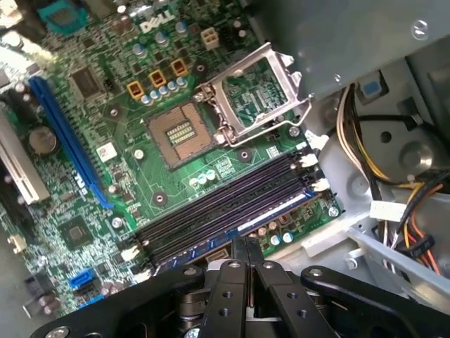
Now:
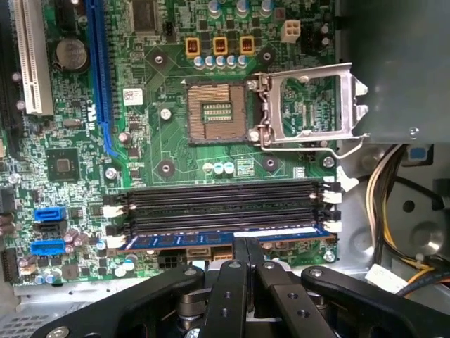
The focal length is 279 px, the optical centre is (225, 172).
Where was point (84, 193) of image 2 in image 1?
[102, 249]
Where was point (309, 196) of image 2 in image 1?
[290, 167]
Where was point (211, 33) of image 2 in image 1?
[147, 71]
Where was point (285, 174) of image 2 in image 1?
[262, 159]
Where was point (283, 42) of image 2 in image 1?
[209, 50]
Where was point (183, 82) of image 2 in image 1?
[142, 121]
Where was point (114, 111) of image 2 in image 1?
[97, 171]
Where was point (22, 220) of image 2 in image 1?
[63, 292]
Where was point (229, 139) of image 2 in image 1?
[200, 150]
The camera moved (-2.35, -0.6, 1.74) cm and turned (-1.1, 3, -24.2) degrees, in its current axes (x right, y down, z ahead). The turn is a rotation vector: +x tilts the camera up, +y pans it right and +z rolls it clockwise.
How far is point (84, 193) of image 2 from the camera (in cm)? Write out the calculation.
Match in image 1: (102, 249)
Lens distortion: small
With the camera's turn undone = (102, 249) rotated by (1.1, -3, 24.2) degrees = (65, 184)
Disparity in x = 65 − 84 = -19 px
Pixels from centre = 65 − 225 = -160 px
Depth = (focal length × move right − pixels from centre × move ahead) ÷ disparity = (279 × (-2.35) − (-160) × 1.74) ÷ (-19) = (-655.65 − (-278.4)) ÷ (-19) = -377.25 ÷ (-19) = 19.9 cm
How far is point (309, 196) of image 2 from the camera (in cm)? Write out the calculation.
Match in image 1: (290, 167)
Lens distortion: small
With the camera's turn undone = (290, 167) rotated by (1.1, -3, 24.2) degrees = (273, 186)
Disparity in x = 273 − 309 = -36 px
Pixels from centre = 273 − 225 = 48 px
Depth = (focal length × move right − pixels from centre × move ahead) ÷ disparity = (279 × (-2.35) − 48 × 1.74) ÷ (-36) = (-655.65 − 83.52) ÷ (-36) = -739.17 ÷ (-36) = 20.5 cm
